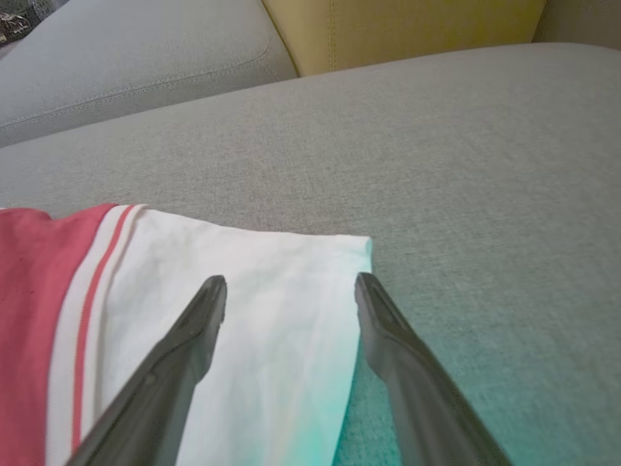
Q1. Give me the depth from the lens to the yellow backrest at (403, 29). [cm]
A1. 39.8 cm

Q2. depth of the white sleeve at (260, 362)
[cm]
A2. 10.8 cm

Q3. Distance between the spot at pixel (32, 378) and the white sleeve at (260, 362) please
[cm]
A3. 8.1 cm

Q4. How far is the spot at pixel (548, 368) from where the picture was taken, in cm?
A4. 10.7 cm

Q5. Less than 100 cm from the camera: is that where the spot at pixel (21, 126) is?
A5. yes

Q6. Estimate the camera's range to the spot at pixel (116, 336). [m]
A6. 0.112 m

